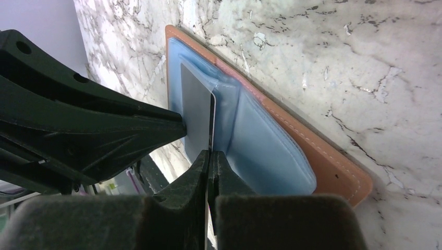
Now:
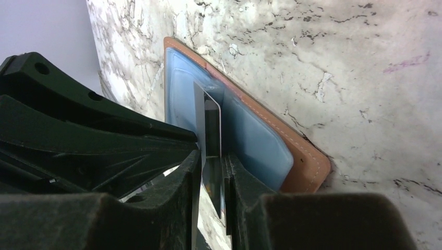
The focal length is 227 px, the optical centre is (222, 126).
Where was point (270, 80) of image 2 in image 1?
[309, 75]
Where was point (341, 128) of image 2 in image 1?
[409, 134]
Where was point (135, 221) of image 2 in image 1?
on the gripper
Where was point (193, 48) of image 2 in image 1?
[205, 38]
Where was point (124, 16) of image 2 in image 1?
[117, 3]
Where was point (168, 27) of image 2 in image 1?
[173, 15]
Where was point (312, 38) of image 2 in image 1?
[377, 24]
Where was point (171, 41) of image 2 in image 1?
[174, 30]
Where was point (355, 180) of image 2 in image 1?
[423, 196]
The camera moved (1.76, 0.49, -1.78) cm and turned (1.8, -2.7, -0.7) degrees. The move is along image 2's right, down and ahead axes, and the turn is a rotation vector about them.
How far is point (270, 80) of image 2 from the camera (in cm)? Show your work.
Same point in image 1: (309, 75)
Lens distortion: small
With the camera's turn undone = (309, 75) rotated by (-1.8, 2.7, 0.7) degrees = (321, 83)
Disparity in x = 321 - 270 = 51 px
Pixels from centre = 321 - 222 = 99 px
Depth = (focal length * move right - pixels from centre * move ahead) / disparity = (227 * 1.76 - 99 * (-1.78)) / 51 = (399.52 - (-176.22)) / 51 = 575.74 / 51 = 11.3 cm
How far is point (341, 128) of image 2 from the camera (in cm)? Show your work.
Same point in image 1: (409, 134)
Lens distortion: small
With the camera's turn undone = (409, 134) rotated by (-1.8, 2.7, 0.7) degrees = (428, 144)
Disparity in x = 428 - 341 = 87 px
Pixels from centre = 428 - 222 = 206 px
Depth = (focal length * move right - pixels from centre * move ahead) / disparity = (227 * 1.76 - 206 * (-1.78)) / 87 = (399.52 - (-366.68)) / 87 = 766.2 / 87 = 8.8 cm
